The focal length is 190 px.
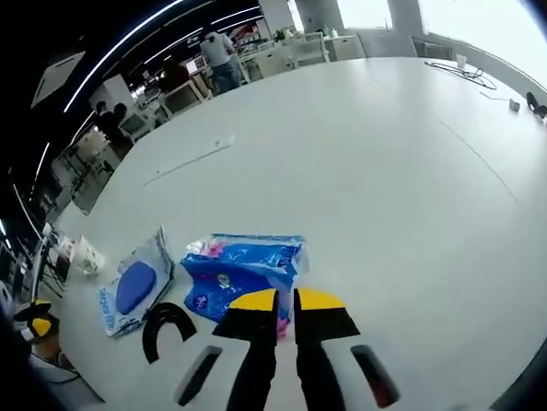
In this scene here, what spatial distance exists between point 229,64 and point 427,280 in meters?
2.83

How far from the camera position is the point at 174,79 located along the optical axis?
1512 mm

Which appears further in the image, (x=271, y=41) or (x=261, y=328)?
(x=271, y=41)

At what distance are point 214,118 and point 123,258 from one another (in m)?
0.51

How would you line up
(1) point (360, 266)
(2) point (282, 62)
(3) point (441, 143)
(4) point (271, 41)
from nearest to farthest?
(1) point (360, 266) → (3) point (441, 143) → (2) point (282, 62) → (4) point (271, 41)

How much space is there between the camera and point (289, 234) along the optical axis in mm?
221

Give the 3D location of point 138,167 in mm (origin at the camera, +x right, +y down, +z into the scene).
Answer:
(-501, -138, 585)

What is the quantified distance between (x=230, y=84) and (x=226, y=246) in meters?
2.73

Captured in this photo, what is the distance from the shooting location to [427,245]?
154 mm

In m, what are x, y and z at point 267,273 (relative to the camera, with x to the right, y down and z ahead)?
(-0.006, 0.061, 0.167)

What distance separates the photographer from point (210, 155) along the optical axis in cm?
41.3

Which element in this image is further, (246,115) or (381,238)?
(246,115)

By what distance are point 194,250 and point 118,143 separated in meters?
3.76

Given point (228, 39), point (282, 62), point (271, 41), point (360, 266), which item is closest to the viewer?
point (360, 266)

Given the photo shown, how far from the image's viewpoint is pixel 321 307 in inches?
3.15

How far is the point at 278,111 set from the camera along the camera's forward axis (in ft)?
1.50

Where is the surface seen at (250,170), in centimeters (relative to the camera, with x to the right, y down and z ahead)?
(-3.8, -6.0, 32.5)

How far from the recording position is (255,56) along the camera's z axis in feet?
7.44

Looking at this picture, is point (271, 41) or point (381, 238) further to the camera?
point (271, 41)

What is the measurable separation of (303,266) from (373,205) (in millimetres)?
109

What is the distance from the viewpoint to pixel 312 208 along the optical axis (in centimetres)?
23.5

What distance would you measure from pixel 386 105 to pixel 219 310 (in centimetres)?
48.6

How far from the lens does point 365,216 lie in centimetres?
20.4
